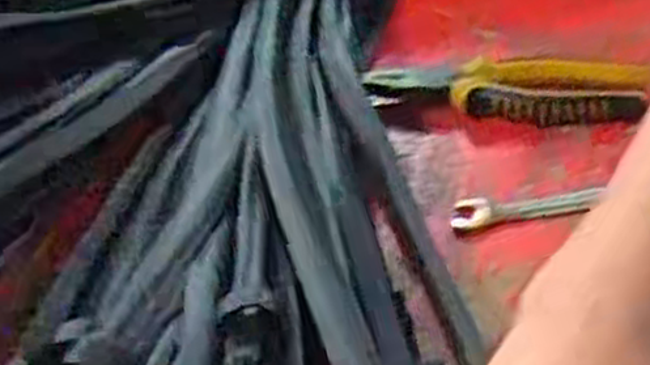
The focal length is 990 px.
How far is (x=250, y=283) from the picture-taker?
51.5 cm

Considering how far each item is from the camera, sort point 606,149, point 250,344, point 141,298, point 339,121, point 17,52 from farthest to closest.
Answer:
point 17,52, point 339,121, point 606,149, point 141,298, point 250,344

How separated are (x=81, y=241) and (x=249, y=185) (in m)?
0.10

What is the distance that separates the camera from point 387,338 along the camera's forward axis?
508mm

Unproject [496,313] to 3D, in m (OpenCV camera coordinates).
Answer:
(0.092, 0.071, 0.535)

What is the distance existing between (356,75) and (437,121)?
0.243 ft

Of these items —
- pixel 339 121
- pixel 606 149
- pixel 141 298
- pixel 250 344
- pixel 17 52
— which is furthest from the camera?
pixel 17 52

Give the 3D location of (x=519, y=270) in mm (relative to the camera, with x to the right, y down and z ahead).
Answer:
(108, 49, 550)

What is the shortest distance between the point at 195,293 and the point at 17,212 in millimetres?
156

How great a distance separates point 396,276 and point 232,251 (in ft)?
0.29

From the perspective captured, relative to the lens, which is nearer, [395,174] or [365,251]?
[365,251]

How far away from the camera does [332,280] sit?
0.54 metres

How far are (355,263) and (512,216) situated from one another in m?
0.10

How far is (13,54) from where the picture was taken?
31.28 inches

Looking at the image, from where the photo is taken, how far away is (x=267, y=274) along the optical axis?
20.73 inches

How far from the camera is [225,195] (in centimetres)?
59.5

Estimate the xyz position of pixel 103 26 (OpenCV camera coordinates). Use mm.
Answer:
(-167, -121, 796)

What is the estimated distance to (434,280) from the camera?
0.56m

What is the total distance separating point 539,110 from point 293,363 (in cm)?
25.6

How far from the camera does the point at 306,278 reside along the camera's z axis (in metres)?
0.54

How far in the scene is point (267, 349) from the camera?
1.592 feet

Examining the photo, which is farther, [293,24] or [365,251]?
[293,24]

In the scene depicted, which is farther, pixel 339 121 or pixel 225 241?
pixel 339 121
